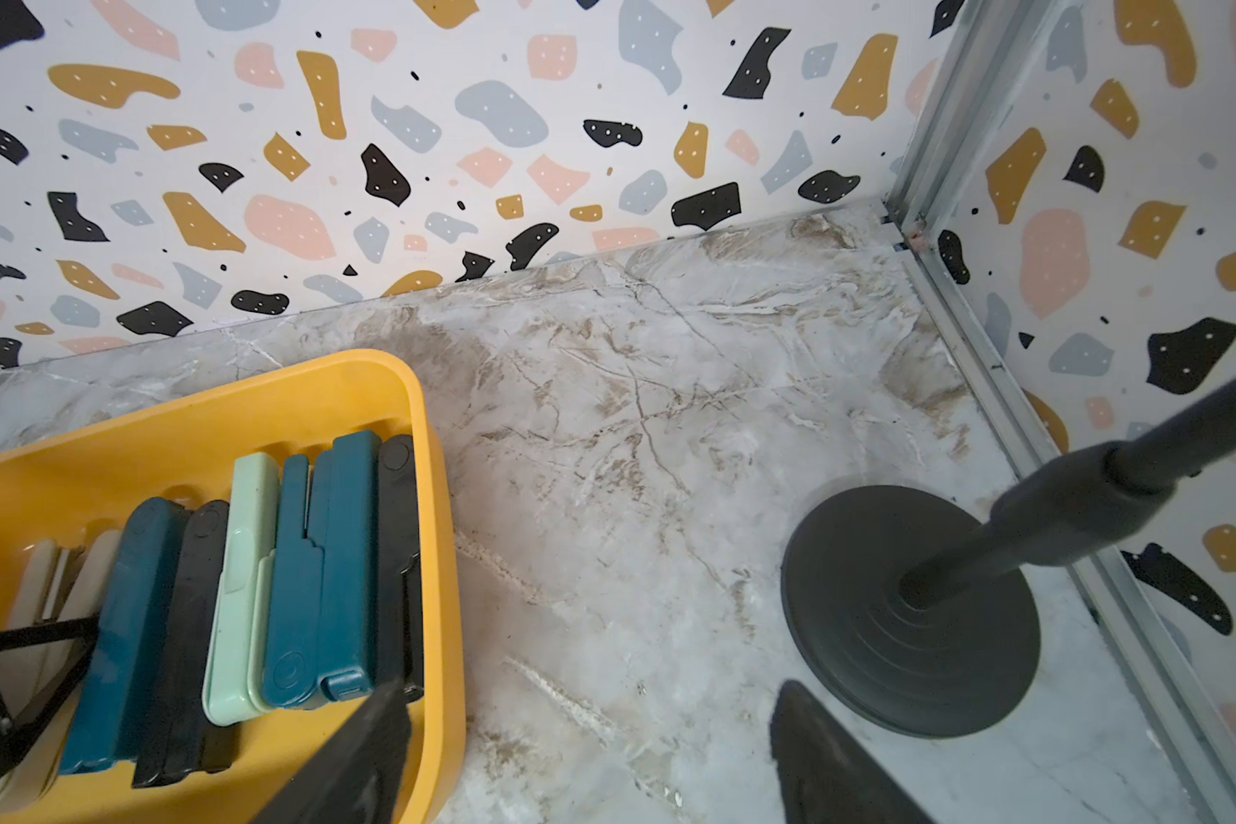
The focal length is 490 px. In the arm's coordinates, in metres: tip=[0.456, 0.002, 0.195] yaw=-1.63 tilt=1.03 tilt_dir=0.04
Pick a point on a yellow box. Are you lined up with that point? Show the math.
Yellow box: at (61, 487)
Where the gripper would land if it went straight down: (647, 741)
Gap right in the image ≈ -0.365 m
Gap up in the image ≈ 0.126 m
Image right, in the arm's axes = (cos(yaw), sin(yaw)) = (cos(-1.63), sin(-1.63)) = (-0.059, -0.998)
Image up, in the arm's axes = (-sin(yaw), cos(yaw)) = (0.998, -0.059)
Move = gap right × image right + gap up × image up = -0.365 × (-0.059, -0.998) + 0.126 × (0.998, -0.059) = (0.147, 0.357) m
Goal = tip + move = (0.456, 0.002) + (0.147, 0.357) = (0.603, 0.359) m
Distance to move = √(0.147² + 0.357²) = 0.386 m
Lined up (within 0.02 m)? 0.386 ≥ 0.02, so no
